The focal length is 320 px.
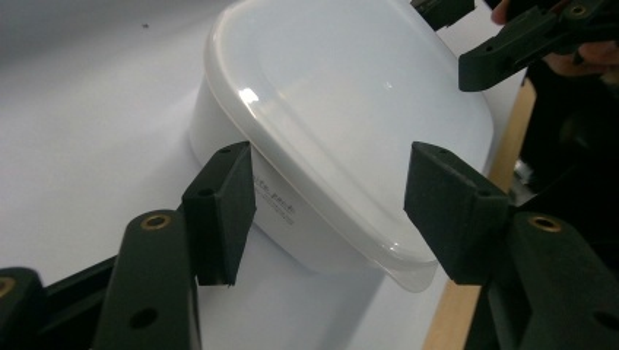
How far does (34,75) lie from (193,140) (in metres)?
0.064

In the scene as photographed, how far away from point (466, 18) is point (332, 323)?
377 mm

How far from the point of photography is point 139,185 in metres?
0.128

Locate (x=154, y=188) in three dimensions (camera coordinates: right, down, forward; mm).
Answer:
(-64, 6, 130)

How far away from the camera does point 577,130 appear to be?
34.3cm

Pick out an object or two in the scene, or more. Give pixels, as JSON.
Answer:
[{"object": "container", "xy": [343, 95]}]

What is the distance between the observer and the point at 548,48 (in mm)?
140

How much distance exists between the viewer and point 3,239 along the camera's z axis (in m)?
0.102

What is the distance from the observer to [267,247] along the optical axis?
0.478 ft

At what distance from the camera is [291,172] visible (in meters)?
0.101

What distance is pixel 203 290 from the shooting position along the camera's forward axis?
0.125 meters

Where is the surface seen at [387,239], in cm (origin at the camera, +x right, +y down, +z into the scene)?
(2.6, 2.2, 10.6)

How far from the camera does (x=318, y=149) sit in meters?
0.107

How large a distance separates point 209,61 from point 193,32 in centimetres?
8.4

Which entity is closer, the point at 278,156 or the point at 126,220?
the point at 278,156

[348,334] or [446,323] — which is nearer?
[348,334]

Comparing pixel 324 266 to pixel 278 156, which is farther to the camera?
pixel 324 266

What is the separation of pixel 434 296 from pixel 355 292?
5.8 centimetres
